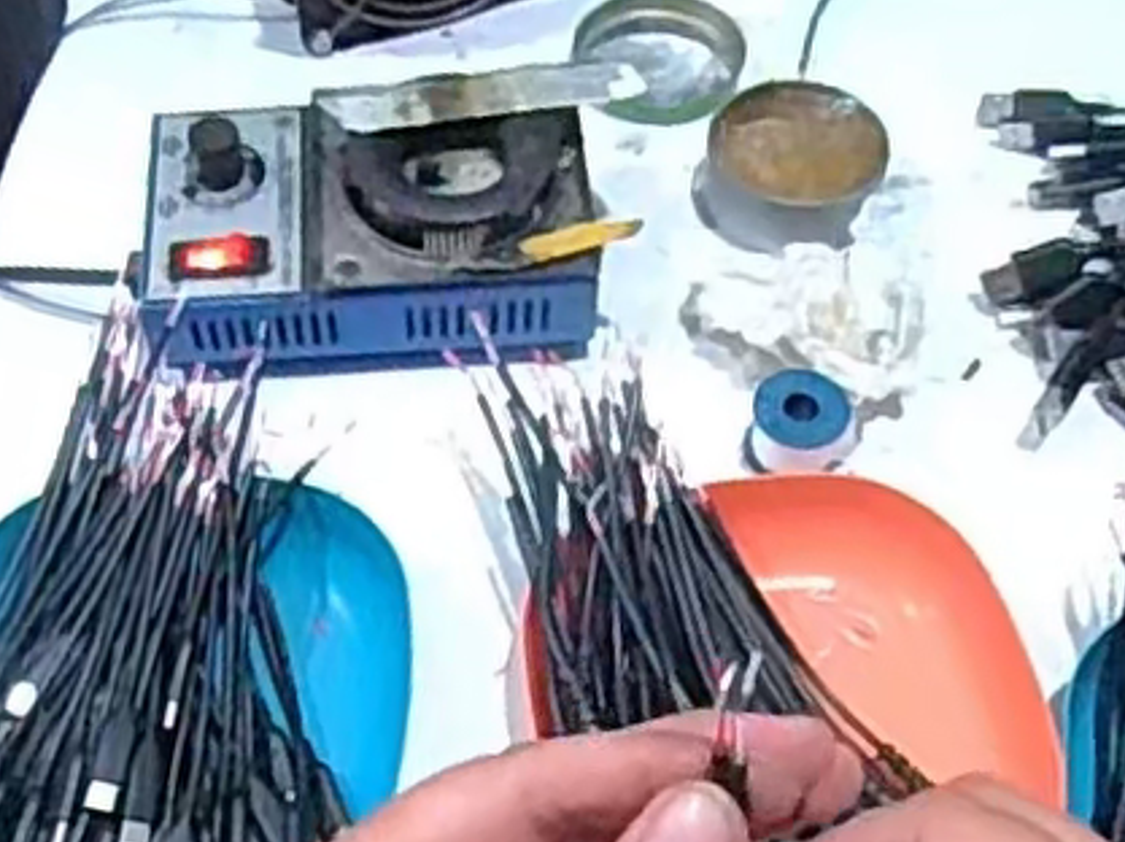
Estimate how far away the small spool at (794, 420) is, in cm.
51.2
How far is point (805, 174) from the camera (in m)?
0.554
